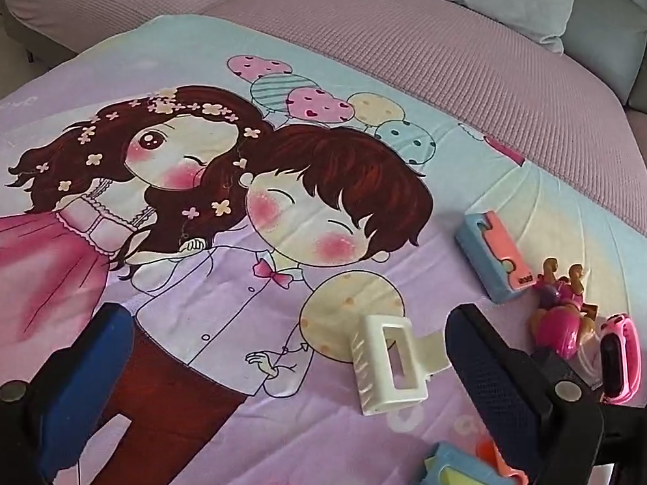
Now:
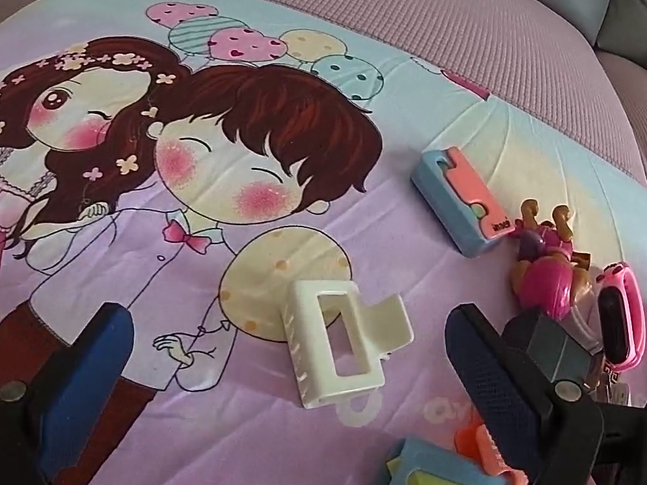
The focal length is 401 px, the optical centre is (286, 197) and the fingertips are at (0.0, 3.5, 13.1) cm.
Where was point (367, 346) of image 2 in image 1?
[416, 367]
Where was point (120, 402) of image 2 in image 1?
[215, 404]
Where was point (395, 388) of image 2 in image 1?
[433, 404]
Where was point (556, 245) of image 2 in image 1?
[569, 297]
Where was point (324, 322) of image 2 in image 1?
[386, 345]
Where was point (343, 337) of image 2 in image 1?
[397, 361]
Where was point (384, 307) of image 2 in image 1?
[430, 339]
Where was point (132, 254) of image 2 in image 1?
[227, 285]
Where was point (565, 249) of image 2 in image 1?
[576, 300]
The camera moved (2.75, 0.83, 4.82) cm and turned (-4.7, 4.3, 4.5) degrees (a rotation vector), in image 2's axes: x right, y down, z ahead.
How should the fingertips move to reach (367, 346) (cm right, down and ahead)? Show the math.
In image 1: (416, 367)
Lens distortion: too large to triangulate
Estimated depth ≈ 15.8 cm
Right of the camera ≈ 3.4 cm
Down from the camera ≈ 6.3 cm
From the fingertips = (right, down, depth) - fingertips = (3.4, 6.3, 15.8) - (0.0, 3.5, 13.1) = (3.4, 2.8, 2.7) cm
Would closing now pinch that exact spot? no
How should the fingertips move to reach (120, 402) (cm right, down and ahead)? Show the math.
In image 1: (215, 404)
Lens distortion: too large to triangulate
Estimated depth ≈ 14.4 cm
Right of the camera ≈ -7.1 cm
Down from the camera ≈ 8.8 cm
From the fingertips = (right, down, depth) - fingertips = (-7.1, 8.8, 14.4) - (0.0, 3.5, 13.1) = (-7.1, 5.3, 1.3) cm
Would closing now pinch that exact spot? no
